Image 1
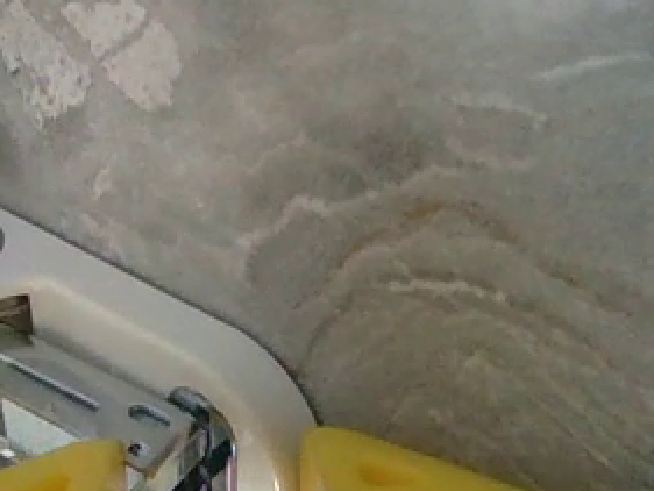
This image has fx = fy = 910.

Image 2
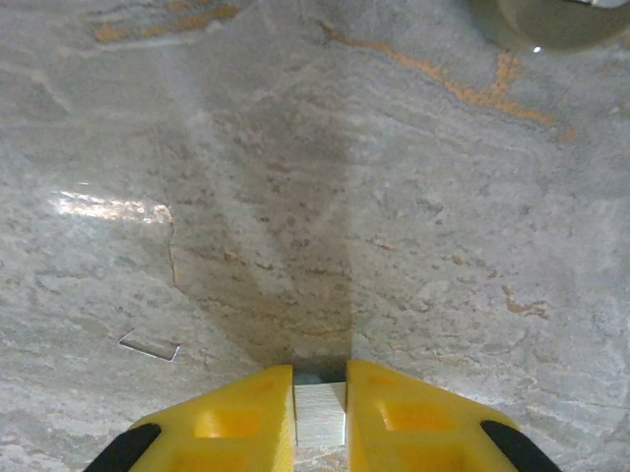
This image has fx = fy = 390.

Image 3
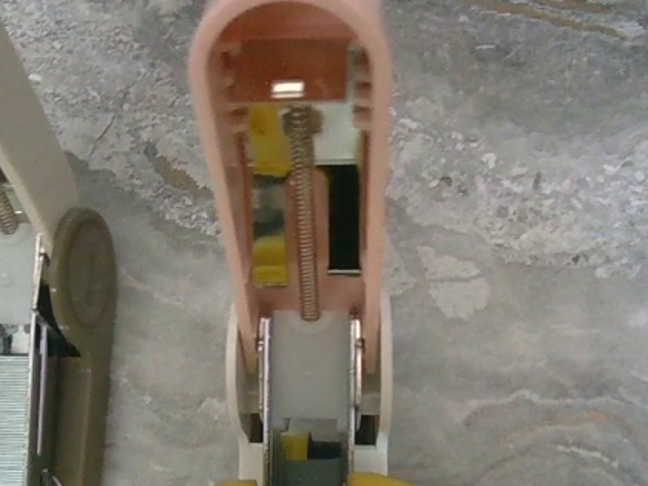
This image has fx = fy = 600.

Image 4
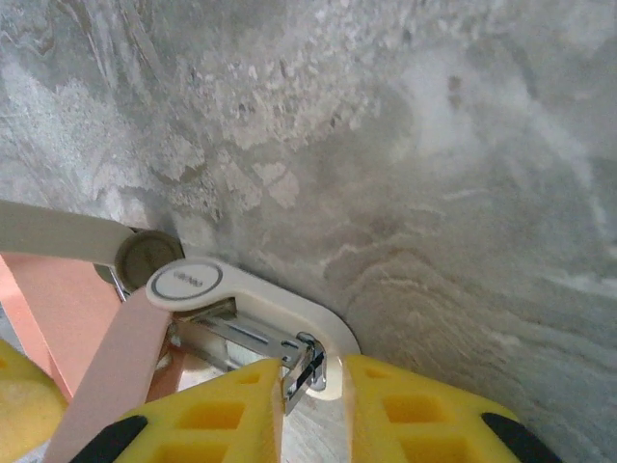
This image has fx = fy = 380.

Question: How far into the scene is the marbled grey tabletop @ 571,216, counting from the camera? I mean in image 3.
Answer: about 12.6 cm

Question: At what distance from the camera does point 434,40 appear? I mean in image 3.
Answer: about 13.7 cm

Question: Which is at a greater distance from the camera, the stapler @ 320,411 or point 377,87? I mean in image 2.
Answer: the stapler @ 320,411

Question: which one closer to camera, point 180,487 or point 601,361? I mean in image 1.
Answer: point 601,361

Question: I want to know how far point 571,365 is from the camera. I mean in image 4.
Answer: about 6.4 cm

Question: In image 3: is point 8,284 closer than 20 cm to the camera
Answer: yes

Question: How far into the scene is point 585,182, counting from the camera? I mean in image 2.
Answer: about 7.3 cm

